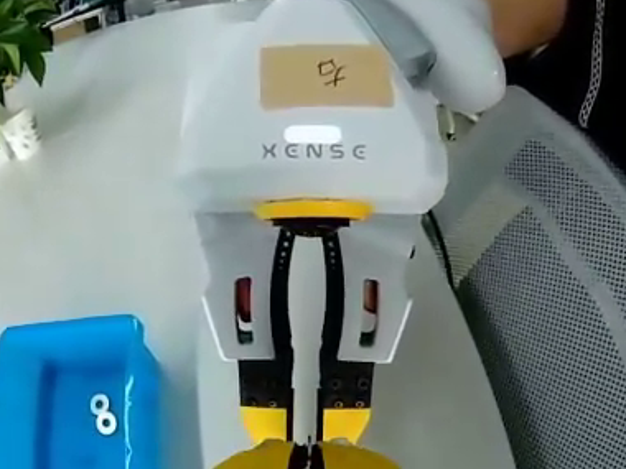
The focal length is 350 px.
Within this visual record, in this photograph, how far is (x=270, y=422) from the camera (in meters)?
0.131

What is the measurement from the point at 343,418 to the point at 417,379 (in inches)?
4.31

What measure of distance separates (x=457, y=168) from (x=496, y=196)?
0.046 m

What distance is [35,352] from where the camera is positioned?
0.182m

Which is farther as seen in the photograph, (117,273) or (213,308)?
(117,273)

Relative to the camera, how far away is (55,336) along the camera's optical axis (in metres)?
0.175

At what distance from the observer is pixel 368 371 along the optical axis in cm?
13.3

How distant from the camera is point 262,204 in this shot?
0.073 metres

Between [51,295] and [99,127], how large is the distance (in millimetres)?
315

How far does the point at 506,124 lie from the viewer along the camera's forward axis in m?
0.263

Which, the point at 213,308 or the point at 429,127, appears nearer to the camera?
the point at 429,127

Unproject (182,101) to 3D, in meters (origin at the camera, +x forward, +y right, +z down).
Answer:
(0.494, -0.201, -0.216)

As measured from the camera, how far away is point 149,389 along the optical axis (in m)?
0.185

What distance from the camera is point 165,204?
326mm

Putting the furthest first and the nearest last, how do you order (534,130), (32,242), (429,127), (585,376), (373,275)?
(32,242), (534,130), (585,376), (373,275), (429,127)

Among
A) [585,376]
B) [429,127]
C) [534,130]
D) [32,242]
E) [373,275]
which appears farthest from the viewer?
[32,242]

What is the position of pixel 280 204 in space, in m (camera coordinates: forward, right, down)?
(0.072, -0.007, -0.006)

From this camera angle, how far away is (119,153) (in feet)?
1.289

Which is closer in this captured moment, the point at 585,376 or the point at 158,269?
the point at 585,376

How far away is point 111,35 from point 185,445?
4.517ft

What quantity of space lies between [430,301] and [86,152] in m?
0.463

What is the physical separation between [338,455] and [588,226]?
9.59 inches

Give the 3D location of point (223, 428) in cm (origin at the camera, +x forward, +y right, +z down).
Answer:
(18.8, -5.7, 12.1)
